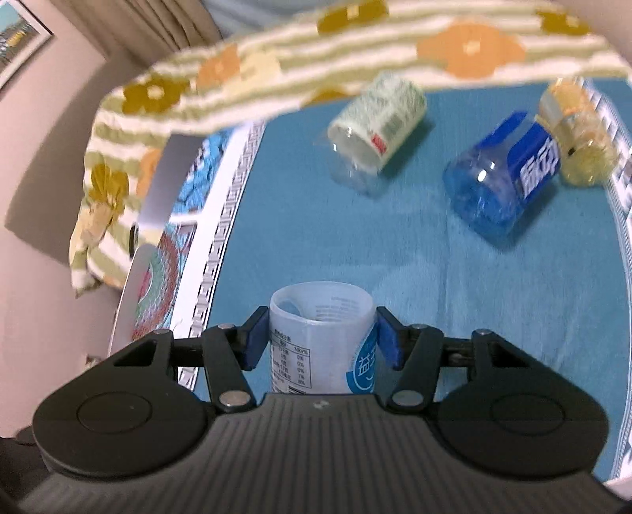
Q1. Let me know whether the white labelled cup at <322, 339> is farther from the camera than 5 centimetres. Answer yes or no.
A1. yes

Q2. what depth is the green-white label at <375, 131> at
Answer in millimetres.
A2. roughly 228 millimetres

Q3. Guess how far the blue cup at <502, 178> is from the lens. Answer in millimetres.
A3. roughly 157 millimetres

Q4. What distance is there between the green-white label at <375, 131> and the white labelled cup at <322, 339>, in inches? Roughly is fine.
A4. roughly 7 inches

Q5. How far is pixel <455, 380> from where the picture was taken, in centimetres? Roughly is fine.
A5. roughly 16 centimetres

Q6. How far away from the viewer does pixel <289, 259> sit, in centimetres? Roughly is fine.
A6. roughly 27 centimetres

